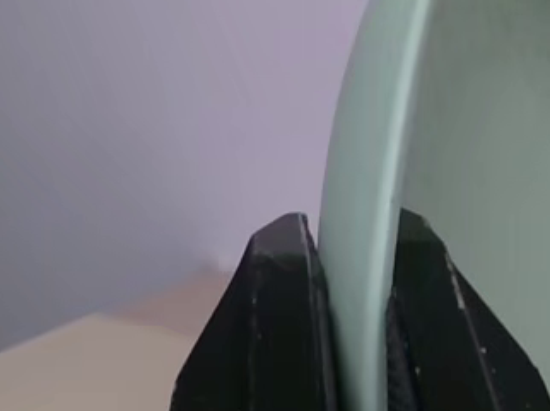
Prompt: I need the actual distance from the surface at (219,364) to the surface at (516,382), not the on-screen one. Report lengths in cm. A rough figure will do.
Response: 3 centimeters

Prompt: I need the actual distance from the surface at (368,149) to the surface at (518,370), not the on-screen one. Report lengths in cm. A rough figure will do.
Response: 3 centimeters

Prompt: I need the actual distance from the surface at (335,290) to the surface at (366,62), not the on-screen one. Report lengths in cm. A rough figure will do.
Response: 3 centimeters

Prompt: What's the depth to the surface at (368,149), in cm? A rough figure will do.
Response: 7 centimeters

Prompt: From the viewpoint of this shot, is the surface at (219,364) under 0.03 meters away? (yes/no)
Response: no

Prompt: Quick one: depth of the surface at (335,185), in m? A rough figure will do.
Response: 0.08 meters

